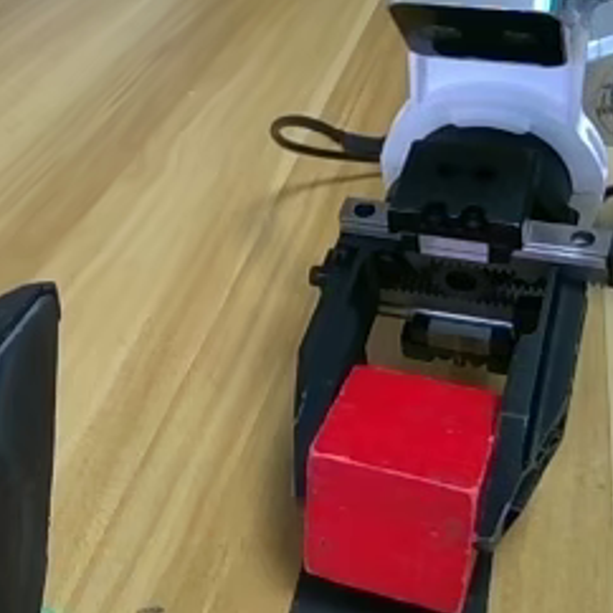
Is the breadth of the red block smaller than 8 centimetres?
yes
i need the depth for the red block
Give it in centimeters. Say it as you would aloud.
twenty-four centimetres
